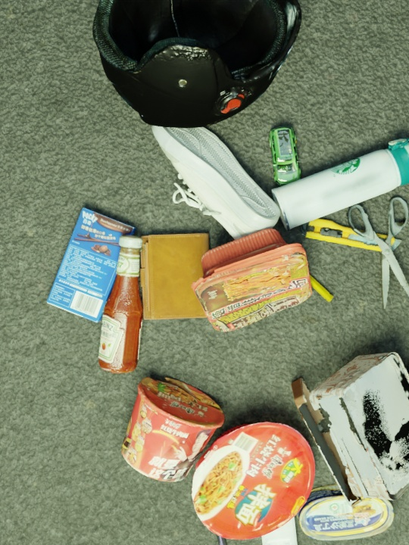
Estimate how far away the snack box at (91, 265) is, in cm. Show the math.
Opposite edges: (108, 216), (71, 312)
Real span ~ 15.8 cm
Span in the image = sqrt((108 - 71)**2 + (312 - 216)**2) = 103 px
Focal length ~ 690 px
Distance = focal length * real span / span in the image = 690 * 15.8 / 103 = 105.8 cm
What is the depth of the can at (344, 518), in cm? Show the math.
Opposite edges: (303, 506), (386, 530)
Real span ~ 13.4 cm
Span in the image = sqrt((386 - 303)**2 + (530 - 506)**2) = 86 px
Distance = focal length * real span / span in the image = 690 * 13.4 / 86 = 107.5 cm
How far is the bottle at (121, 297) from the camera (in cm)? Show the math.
Opposite edges: (130, 235), (115, 373)
Real span ~ 20.9 cm
Span in the image = sqrt((130 - 115)**2 + (373 - 235)**2) = 139 px
Distance = focal length * real span / span in the image = 690 * 20.9 / 139 = 103.7 cm
